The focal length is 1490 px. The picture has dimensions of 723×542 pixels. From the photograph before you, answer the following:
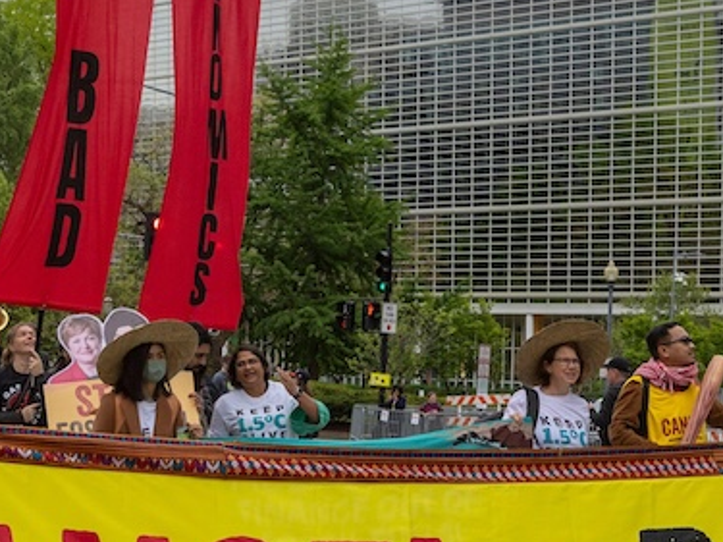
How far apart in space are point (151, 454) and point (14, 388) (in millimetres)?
6859

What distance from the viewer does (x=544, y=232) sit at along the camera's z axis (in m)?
72.1

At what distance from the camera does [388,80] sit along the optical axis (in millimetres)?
74747

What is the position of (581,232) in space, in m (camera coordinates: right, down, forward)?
(10.14, -1.76, 71.34)

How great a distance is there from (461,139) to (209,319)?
214 feet

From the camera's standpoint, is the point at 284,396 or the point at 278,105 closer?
the point at 284,396

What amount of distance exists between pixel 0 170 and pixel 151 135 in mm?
15172

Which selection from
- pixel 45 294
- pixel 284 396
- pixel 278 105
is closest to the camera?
pixel 45 294

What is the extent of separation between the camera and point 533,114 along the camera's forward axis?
71.9 m

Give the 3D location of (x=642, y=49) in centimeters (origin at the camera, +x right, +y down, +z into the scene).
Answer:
(1258, -998, 6981)

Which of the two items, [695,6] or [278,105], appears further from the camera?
[695,6]

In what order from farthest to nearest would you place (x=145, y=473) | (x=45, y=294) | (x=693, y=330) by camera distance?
(x=693, y=330)
(x=45, y=294)
(x=145, y=473)

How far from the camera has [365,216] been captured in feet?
96.5

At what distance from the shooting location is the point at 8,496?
383 centimetres

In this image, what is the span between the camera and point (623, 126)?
70.3 m

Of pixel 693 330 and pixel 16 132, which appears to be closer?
pixel 16 132

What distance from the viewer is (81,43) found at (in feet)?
27.5

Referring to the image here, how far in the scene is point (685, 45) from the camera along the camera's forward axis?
68415 mm

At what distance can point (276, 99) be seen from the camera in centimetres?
2982

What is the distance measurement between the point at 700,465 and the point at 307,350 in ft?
80.1

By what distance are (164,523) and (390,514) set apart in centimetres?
69

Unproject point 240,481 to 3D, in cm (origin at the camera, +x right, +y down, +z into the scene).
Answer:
(-34, 59, 415)

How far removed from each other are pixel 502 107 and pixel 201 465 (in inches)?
2742
